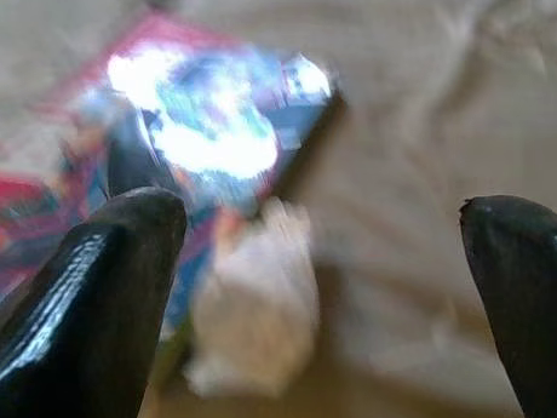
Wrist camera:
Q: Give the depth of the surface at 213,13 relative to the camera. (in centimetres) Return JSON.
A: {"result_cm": 30.8}
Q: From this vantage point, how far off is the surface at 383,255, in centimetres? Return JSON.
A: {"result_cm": 21.7}
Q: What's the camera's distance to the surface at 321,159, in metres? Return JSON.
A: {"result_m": 0.246}
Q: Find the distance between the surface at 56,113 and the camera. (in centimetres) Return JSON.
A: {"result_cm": 24.8}
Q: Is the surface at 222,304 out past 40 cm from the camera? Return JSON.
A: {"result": false}
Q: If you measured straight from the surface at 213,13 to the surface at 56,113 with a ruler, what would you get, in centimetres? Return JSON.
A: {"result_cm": 12.0}
